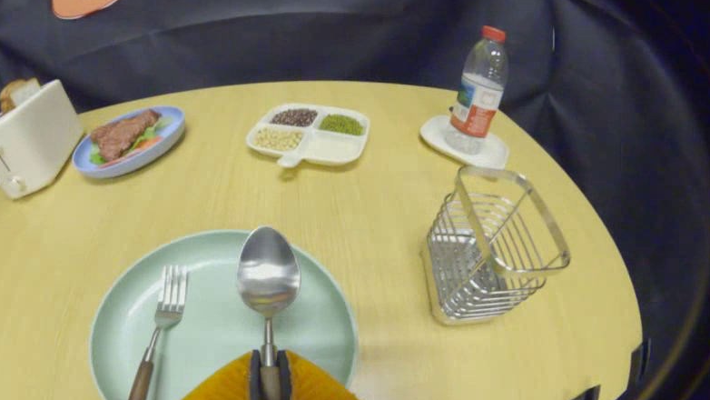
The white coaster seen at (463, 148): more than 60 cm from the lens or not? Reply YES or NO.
NO
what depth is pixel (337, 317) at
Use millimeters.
~196 mm
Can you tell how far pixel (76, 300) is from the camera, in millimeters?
~164 mm
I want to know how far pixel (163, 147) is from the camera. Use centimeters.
~33.4 cm
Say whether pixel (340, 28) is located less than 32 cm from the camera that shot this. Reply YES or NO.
NO
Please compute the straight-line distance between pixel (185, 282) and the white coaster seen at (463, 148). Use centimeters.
~41.9 cm
